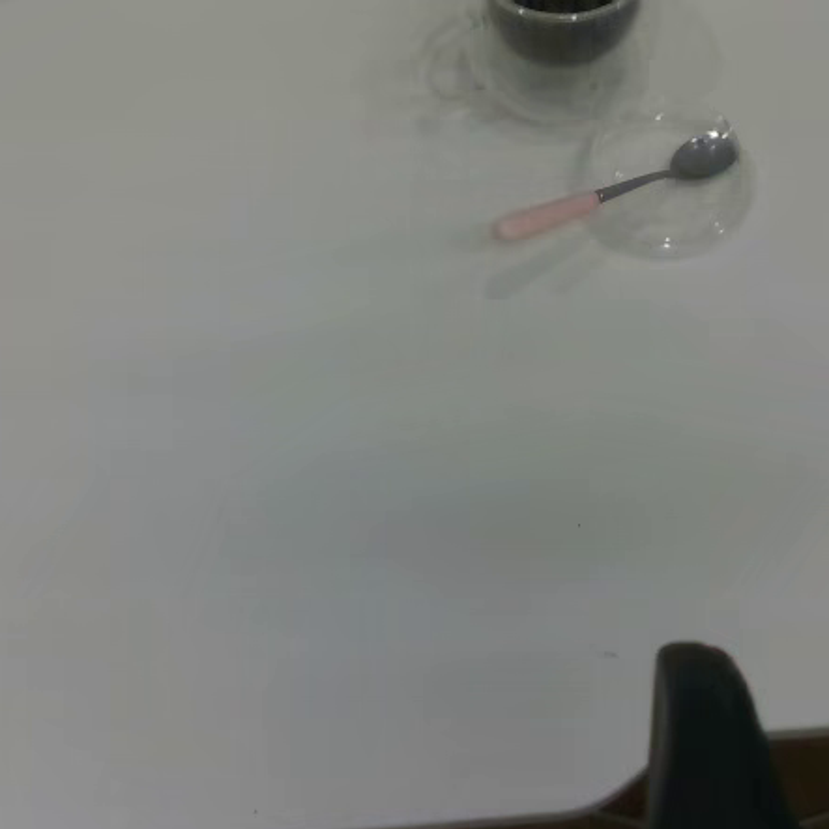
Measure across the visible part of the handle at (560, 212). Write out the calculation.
Real size ≈ 5.5 cm
Opposite edges: (494, 233), (598, 201)
Size in the image = √((598 − 494)² + (233 − 201)²) = 109 px
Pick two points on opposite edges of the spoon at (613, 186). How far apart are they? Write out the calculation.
Real size ≈ 12.8 cm
Opposite edges: (494, 226), (735, 146)
Size in the image = √((735 − 494)² + (226 − 146)²) = 254 px
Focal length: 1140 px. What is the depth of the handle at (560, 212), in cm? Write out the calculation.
Distance from the camera = focal length × real size ÷ size in the image = 1140 × 5.5 ÷ 109 = 57.5 cm
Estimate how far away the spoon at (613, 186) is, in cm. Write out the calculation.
Distance from the camera = focal length × real size ÷ size in the image = 1140 × 12.8 ÷ 254 = 57.4 cm
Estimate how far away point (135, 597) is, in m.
0.493
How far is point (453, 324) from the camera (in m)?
0.546
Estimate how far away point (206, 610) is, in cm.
48.9
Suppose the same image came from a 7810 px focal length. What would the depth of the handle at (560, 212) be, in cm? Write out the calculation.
Distance from the camera = focal length × real size ÷ size in the image = 7810 × 5.5 ÷ 109 = 394.1 cm
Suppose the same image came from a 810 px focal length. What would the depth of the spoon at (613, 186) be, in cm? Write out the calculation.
Distance from the camera = focal length × real size ÷ size in the image = 810 × 12.8 ÷ 254 = 40.8 cm
